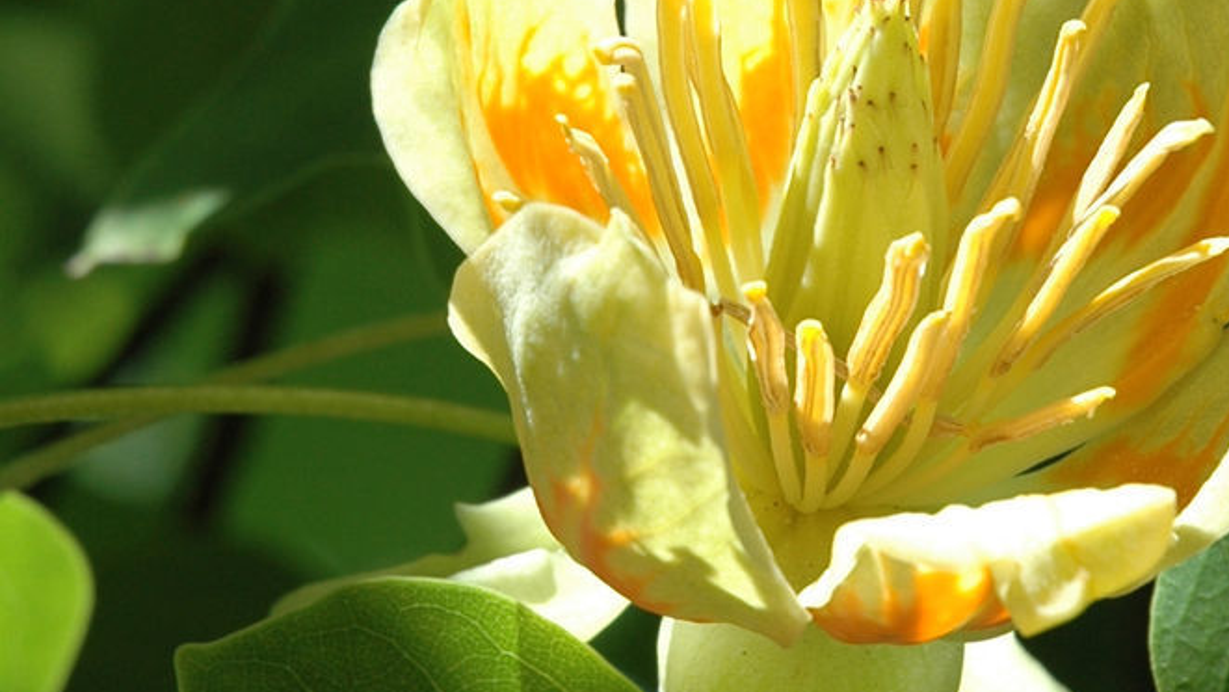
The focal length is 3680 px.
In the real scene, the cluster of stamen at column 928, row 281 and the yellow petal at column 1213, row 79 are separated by 2.2 cm, point to point.
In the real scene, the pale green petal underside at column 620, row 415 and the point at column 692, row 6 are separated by 4.3 cm, point to point.
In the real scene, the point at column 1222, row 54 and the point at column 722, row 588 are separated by 5.0 cm, point to point.
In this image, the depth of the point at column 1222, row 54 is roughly 21.8 cm.
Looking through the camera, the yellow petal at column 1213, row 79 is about 21.9 cm away.
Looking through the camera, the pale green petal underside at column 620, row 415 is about 18.8 cm away.
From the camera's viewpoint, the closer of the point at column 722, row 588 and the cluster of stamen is the point at column 722, row 588.
